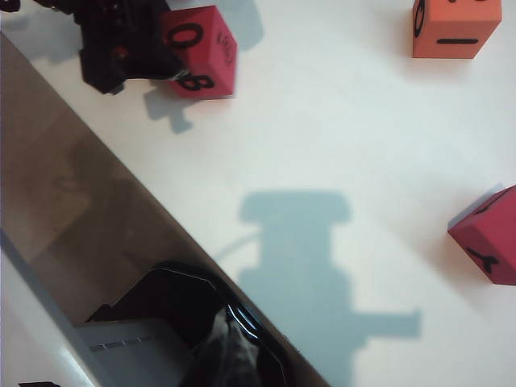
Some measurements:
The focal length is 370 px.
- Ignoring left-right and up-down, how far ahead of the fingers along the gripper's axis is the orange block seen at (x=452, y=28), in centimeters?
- 24.3 cm
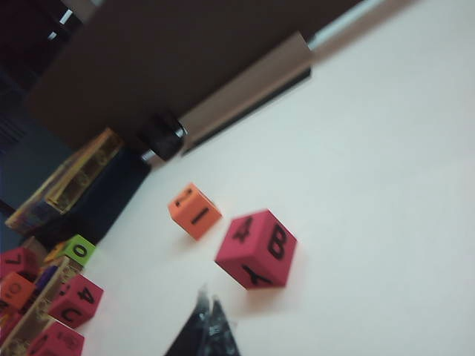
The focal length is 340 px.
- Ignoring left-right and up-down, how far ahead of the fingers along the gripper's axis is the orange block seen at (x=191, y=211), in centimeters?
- 30.3 cm
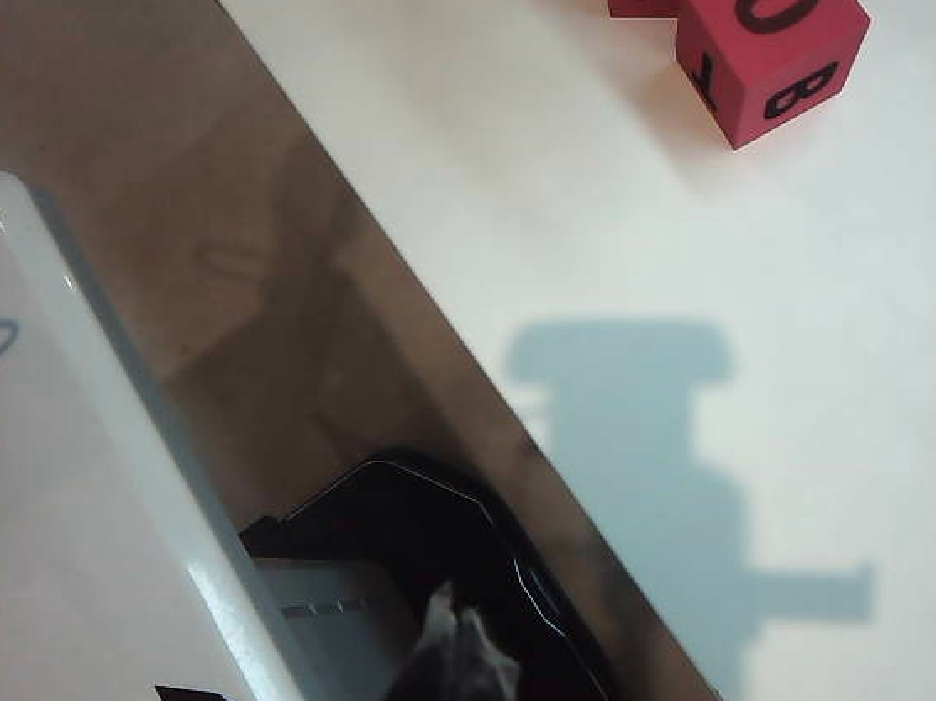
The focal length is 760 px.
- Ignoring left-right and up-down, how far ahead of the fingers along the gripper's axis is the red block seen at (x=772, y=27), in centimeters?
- 23.8 cm
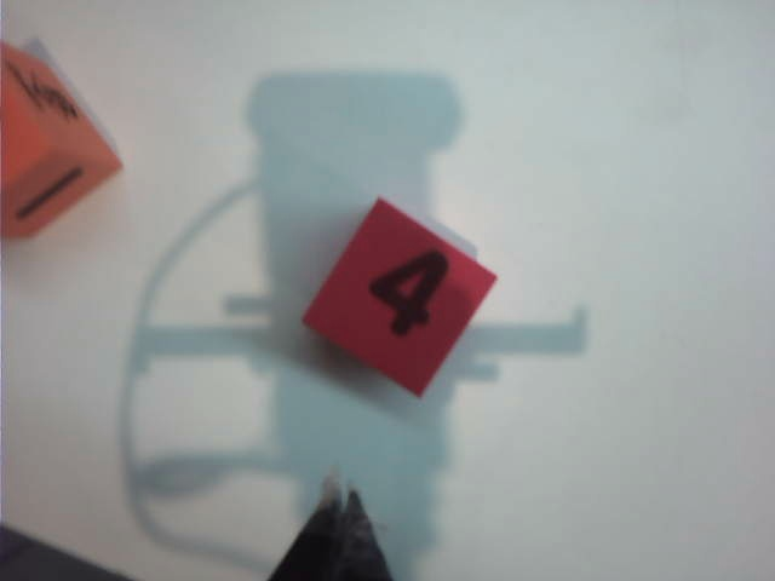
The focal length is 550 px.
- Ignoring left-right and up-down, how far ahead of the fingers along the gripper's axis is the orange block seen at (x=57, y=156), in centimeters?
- 12.1 cm
